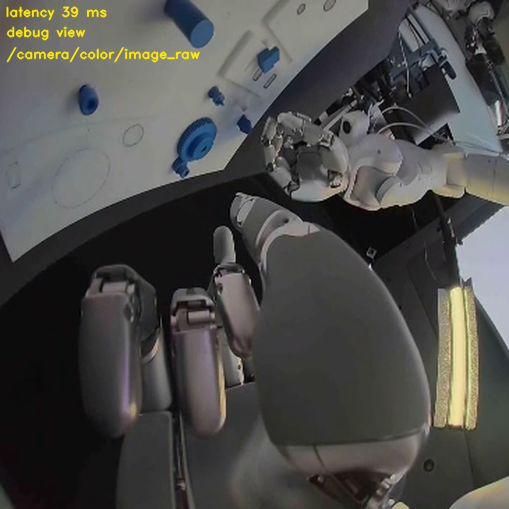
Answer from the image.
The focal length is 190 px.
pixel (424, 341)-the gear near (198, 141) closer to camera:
the gear near (198, 141)
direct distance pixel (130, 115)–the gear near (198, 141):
4 in
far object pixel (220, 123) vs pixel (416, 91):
pixel (416, 91)
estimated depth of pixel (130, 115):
5 in
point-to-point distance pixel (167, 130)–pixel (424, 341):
75 in
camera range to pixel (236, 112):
11 in
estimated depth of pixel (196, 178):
15 in
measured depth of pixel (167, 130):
8 in
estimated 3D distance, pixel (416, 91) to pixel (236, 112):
56 in
